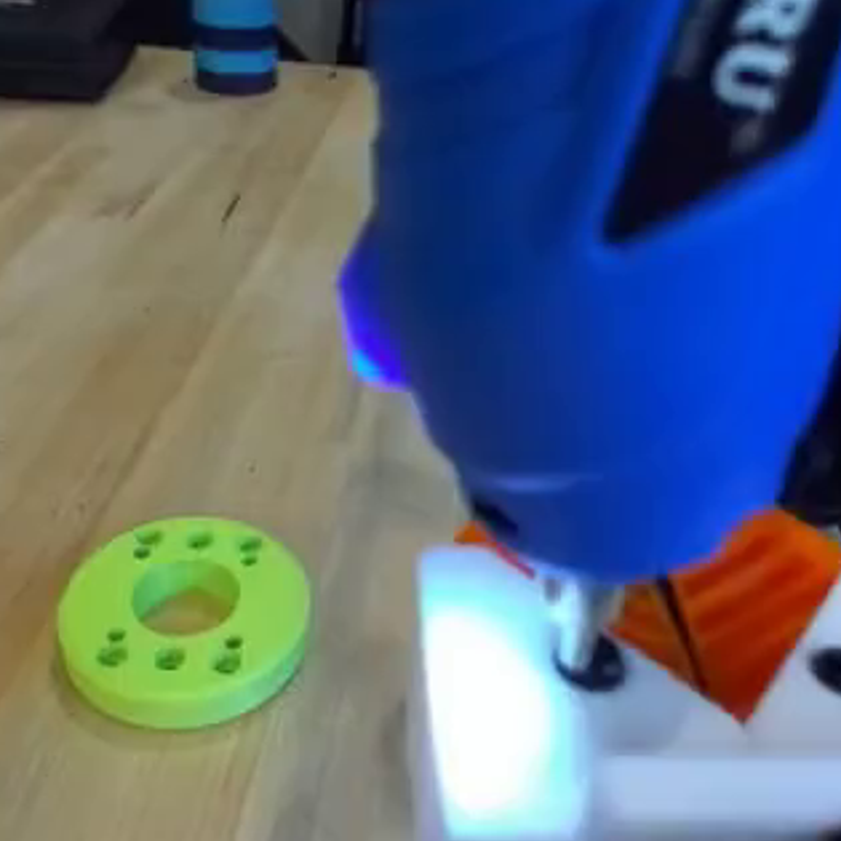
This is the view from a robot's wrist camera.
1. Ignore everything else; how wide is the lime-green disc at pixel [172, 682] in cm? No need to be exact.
9
